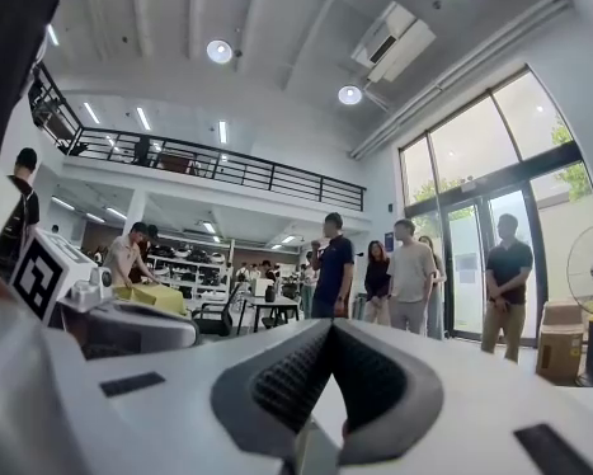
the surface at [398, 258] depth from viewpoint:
196 centimeters
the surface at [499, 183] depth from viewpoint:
199 centimeters
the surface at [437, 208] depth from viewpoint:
324 centimeters
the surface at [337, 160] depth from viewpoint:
536 centimeters
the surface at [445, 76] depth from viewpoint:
229 centimeters
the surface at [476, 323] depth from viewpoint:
228 centimeters
